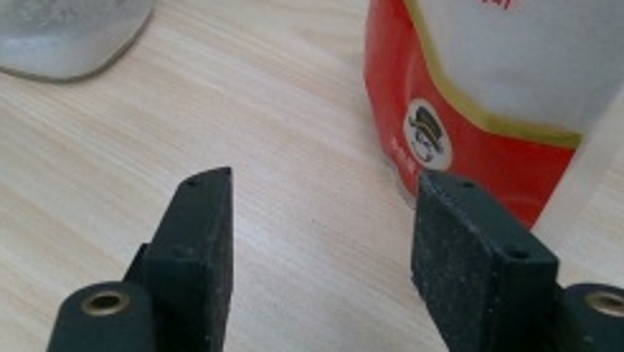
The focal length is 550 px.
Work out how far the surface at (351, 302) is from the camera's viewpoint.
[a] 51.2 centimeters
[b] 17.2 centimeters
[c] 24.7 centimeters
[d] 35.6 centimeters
b
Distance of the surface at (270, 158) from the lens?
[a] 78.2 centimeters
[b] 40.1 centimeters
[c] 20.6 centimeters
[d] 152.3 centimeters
c
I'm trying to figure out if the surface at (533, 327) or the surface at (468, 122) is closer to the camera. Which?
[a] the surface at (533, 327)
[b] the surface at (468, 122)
a
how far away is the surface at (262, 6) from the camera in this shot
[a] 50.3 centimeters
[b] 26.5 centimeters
b
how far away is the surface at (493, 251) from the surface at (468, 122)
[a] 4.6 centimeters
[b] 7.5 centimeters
b
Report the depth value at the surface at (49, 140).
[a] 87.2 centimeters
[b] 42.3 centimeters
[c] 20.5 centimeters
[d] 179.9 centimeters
c
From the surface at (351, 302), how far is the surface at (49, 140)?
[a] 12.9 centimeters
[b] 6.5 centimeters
a
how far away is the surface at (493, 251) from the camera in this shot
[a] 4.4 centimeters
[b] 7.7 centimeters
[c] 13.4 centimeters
b
